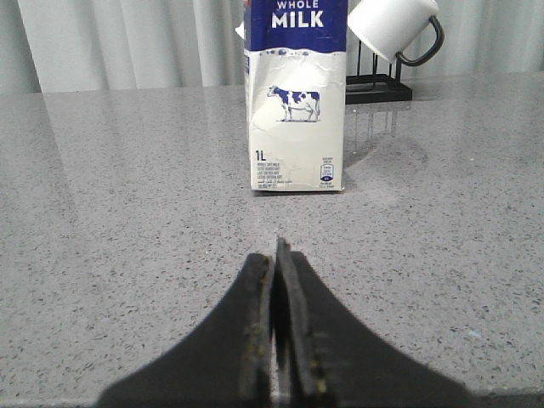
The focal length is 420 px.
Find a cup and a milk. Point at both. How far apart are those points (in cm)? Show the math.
Cup: pixel (386, 25), depth ≈ 52.1 cm
Milk: pixel (295, 38), depth ≈ 29.1 cm
Difference across the image ≈ 15.8 cm
Depth difference = 52.1 - 29.1 = 23.0 cm
Distance = √(difference across the image² + depth difference²) = √(15.8² + 23.0²) = 27.9 cm
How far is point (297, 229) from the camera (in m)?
0.293
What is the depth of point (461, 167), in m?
0.375
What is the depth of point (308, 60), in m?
0.295
